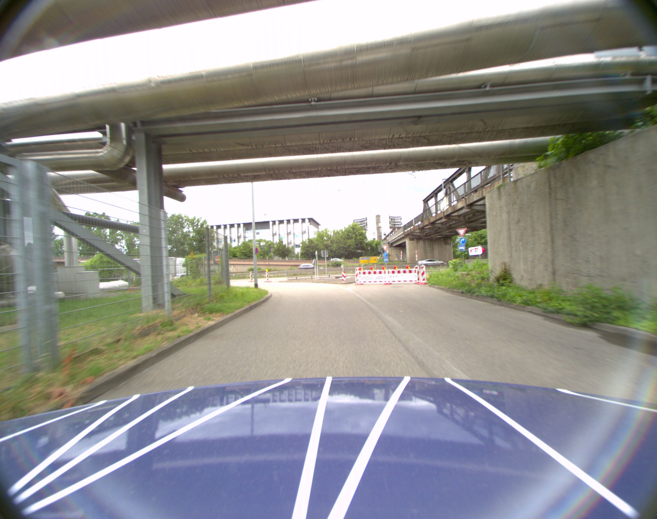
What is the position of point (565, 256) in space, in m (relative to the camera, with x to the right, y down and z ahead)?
(6.71, -0.15, 6.57)

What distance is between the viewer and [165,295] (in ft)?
16.9

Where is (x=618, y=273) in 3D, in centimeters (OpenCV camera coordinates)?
(671, 27, 537)

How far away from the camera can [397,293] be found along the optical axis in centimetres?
1247

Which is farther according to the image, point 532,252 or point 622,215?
point 532,252

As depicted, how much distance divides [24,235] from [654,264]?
1036cm

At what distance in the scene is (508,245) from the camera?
8.74 meters

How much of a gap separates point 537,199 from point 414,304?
519 cm

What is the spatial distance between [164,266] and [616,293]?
9.92 m

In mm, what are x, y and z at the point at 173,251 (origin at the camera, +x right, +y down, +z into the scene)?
(-3791, -248, 5597)

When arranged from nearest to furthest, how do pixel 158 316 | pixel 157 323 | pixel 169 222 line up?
pixel 157 323 < pixel 169 222 < pixel 158 316

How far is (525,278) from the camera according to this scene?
26.2 feet

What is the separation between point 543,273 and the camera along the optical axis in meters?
7.29

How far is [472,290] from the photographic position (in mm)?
9935

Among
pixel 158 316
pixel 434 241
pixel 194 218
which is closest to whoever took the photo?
pixel 158 316

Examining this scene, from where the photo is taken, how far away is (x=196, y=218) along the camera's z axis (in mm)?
74094

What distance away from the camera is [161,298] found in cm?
509

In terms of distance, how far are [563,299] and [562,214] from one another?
7.86 feet

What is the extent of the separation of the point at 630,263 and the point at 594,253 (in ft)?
2.47

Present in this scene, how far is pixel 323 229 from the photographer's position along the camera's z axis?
74.6 m

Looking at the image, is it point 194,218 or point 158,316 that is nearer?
point 158,316

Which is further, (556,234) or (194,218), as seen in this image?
(194,218)

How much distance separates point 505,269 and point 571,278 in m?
2.40
